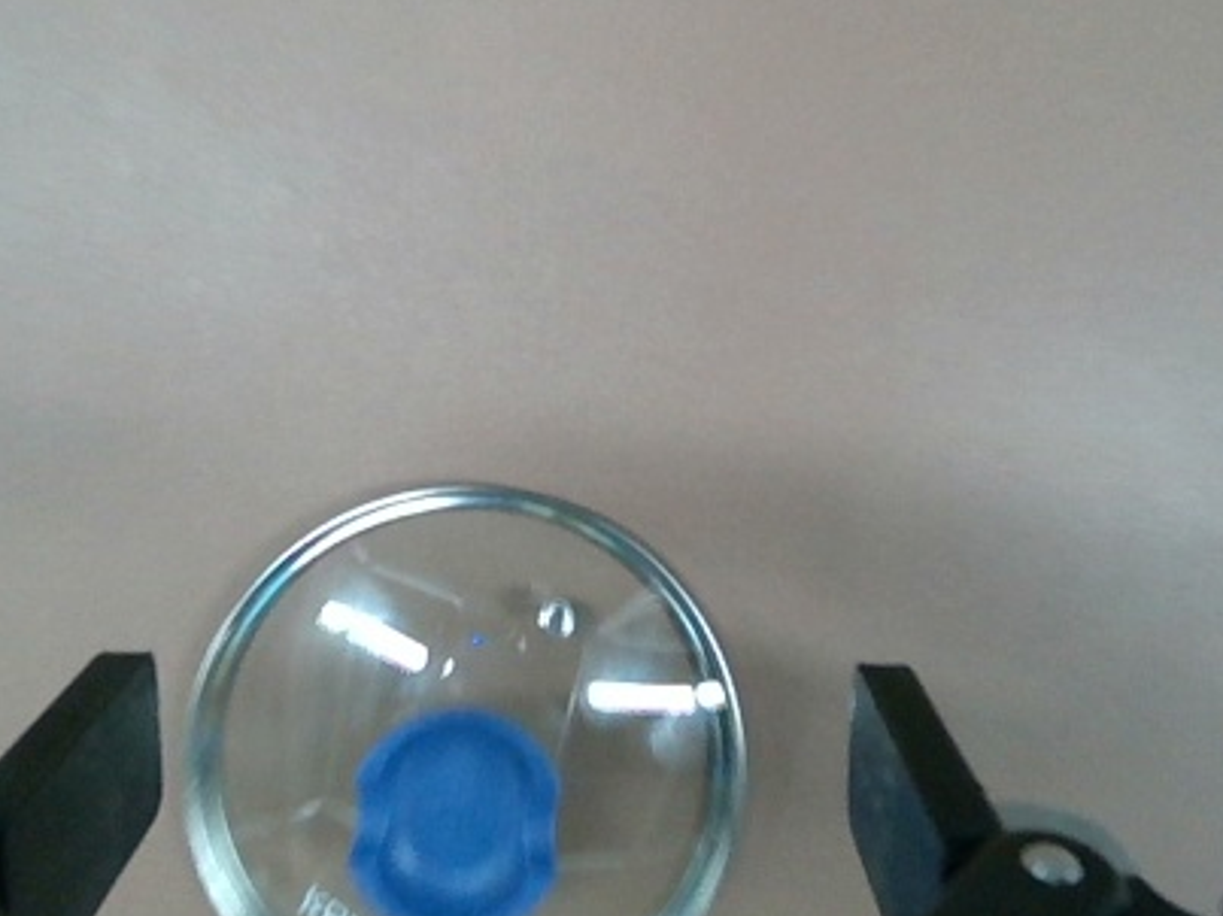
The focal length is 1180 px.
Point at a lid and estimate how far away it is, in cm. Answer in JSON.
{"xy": [465, 787], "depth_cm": 31.0}
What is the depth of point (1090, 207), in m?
0.38
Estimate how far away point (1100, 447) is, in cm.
37.8
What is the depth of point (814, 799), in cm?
36.8
